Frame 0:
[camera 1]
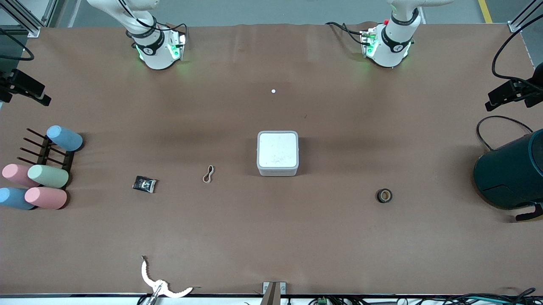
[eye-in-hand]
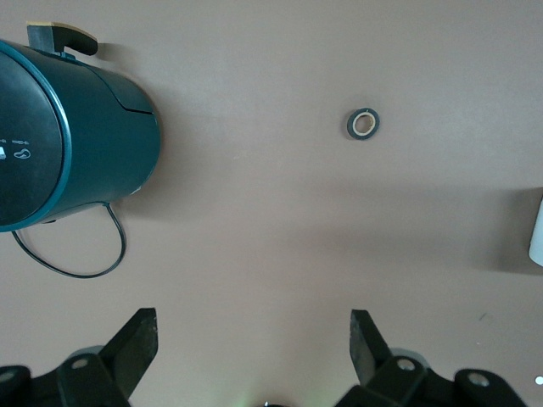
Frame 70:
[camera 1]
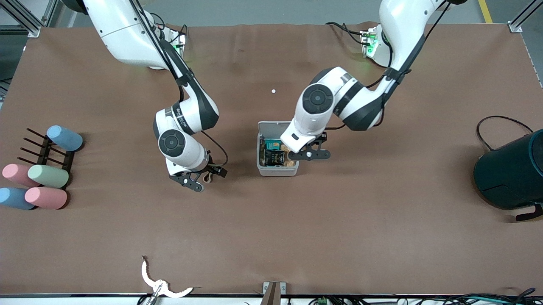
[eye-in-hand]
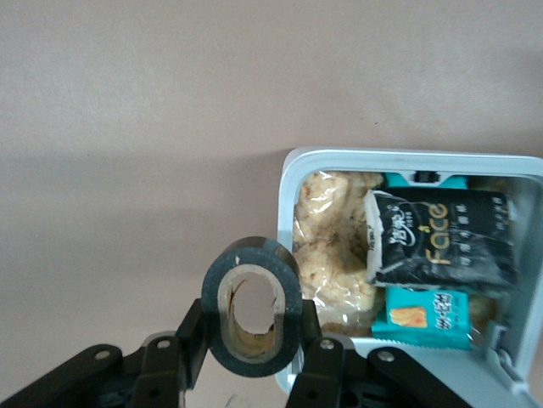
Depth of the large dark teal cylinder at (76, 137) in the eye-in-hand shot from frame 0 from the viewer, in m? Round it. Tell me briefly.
Roughly 0.37 m.
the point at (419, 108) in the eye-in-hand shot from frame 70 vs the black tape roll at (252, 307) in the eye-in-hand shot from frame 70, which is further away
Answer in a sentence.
My answer is the black tape roll at (252, 307) in the eye-in-hand shot from frame 70.
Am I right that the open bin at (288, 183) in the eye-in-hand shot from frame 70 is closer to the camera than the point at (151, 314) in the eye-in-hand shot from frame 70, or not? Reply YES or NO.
YES
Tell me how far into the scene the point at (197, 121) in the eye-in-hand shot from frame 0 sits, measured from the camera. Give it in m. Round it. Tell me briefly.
Around 0.59 m.
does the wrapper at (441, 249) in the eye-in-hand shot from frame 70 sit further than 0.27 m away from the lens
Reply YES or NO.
NO
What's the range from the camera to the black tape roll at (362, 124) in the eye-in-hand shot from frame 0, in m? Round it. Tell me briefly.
Estimated at 0.58 m.
